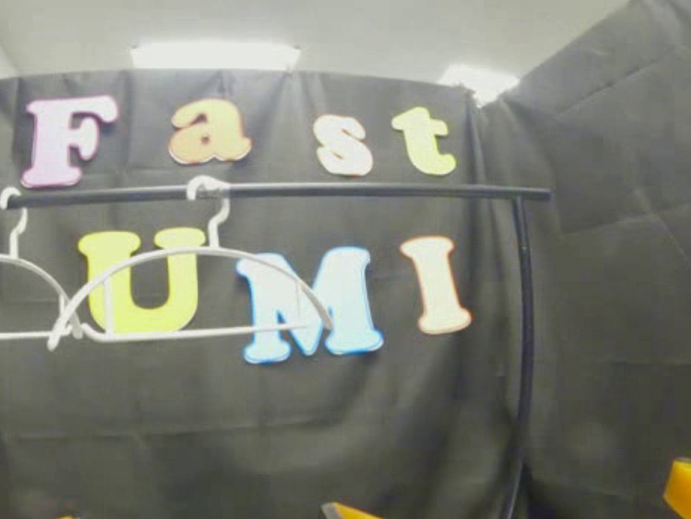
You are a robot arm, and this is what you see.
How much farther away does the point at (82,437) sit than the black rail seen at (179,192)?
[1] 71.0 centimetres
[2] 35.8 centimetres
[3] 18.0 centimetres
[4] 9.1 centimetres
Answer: [2] 35.8 centimetres
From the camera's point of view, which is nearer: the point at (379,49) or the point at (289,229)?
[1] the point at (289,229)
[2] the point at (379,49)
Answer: [1] the point at (289,229)
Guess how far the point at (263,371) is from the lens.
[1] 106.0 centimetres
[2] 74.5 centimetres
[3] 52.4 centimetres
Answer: [1] 106.0 centimetres
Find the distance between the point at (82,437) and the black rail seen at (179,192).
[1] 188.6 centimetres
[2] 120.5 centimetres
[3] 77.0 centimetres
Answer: [3] 77.0 centimetres
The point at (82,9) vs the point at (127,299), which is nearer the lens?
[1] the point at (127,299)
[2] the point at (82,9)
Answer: [1] the point at (127,299)
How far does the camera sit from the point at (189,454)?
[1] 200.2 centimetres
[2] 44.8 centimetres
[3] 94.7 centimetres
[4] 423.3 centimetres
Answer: [3] 94.7 centimetres
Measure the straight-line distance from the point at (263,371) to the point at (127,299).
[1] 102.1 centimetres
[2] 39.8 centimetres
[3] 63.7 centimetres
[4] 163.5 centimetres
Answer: [2] 39.8 centimetres
